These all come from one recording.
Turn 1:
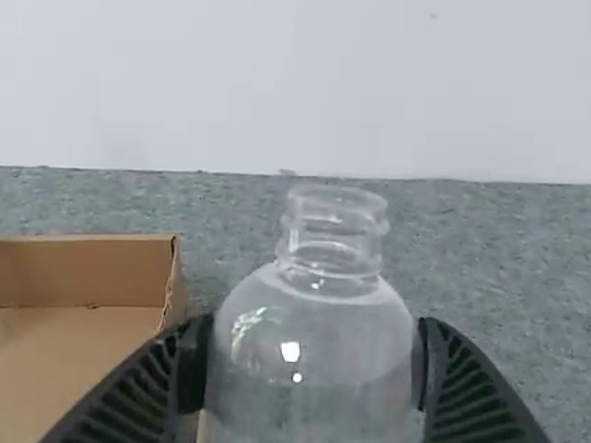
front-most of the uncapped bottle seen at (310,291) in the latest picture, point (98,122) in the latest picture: the uncapped bottle seen at (310,291) in the latest picture
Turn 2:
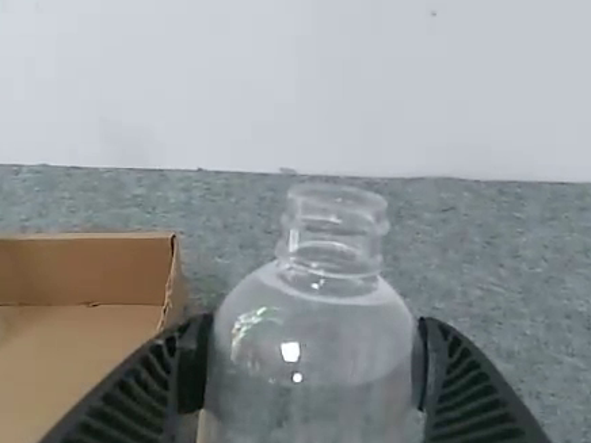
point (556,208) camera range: 0.452 metres
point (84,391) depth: 0.322 metres
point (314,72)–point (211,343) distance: 0.347 metres
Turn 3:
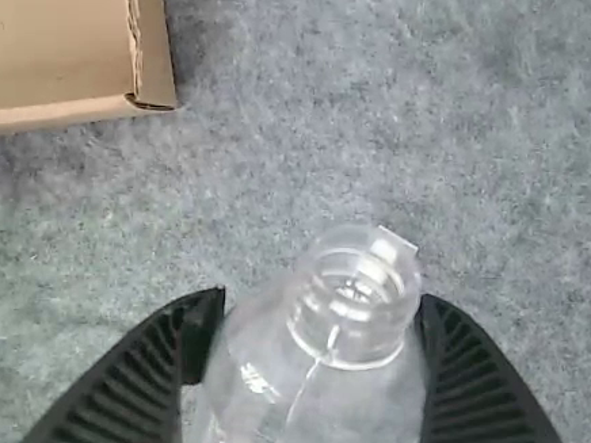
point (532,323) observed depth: 0.241 metres
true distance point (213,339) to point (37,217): 0.155 metres
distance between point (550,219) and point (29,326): 0.216 metres
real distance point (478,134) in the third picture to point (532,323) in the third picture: 0.078 metres
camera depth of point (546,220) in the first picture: 0.442 metres
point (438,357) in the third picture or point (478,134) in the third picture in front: point (438,357) in the third picture
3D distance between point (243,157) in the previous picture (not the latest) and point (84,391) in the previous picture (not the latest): 0.226 metres
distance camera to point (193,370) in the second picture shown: 0.116 metres
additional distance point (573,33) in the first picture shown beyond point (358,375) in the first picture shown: 0.296 metres
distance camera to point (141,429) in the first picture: 0.094 metres
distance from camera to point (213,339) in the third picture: 0.129 metres
